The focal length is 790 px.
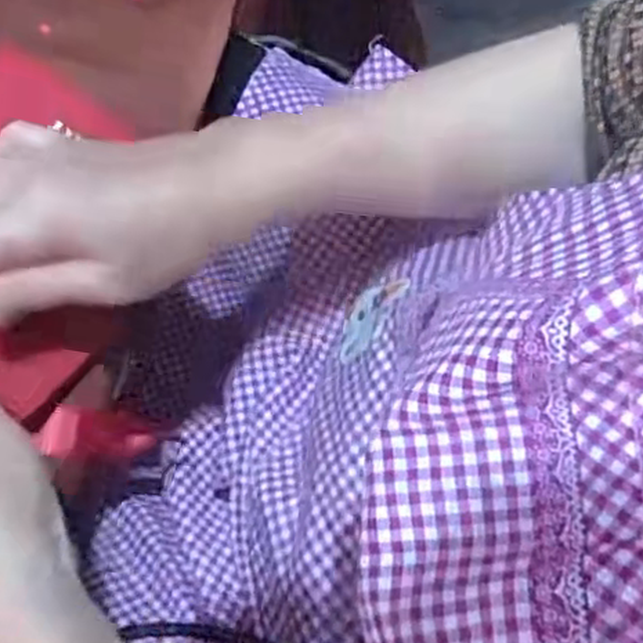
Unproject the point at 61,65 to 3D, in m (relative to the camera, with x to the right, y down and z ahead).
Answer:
(-0.138, -0.136, 0.403)

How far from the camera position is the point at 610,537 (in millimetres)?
203

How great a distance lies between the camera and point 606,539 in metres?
0.204

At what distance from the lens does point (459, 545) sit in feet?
0.737

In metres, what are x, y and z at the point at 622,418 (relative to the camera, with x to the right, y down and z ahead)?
(0.080, 0.025, 0.217)

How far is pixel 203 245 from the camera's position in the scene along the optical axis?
32.1cm

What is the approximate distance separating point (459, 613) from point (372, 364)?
153 mm

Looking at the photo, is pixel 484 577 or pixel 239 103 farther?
pixel 239 103

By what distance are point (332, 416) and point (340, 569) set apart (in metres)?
0.065

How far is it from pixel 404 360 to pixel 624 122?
0.454 ft

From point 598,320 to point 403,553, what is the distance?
8.7 cm

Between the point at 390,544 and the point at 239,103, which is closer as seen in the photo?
the point at 390,544

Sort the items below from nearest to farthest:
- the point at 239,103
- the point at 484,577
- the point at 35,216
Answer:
the point at 484,577, the point at 35,216, the point at 239,103

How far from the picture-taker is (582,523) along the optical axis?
8.25 inches

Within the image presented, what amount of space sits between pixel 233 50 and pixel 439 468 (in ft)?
1.093

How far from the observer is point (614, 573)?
0.193 meters

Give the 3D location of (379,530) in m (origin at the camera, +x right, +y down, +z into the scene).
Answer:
(0.016, 0.058, 0.233)

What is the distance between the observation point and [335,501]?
33.8 centimetres

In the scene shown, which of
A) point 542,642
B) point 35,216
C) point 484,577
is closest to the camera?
point 542,642

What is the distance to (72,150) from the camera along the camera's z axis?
1.108 feet

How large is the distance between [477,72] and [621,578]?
0.253 meters

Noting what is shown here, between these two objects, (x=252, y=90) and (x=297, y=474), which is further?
(x=252, y=90)

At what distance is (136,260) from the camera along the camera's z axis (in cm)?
30.9
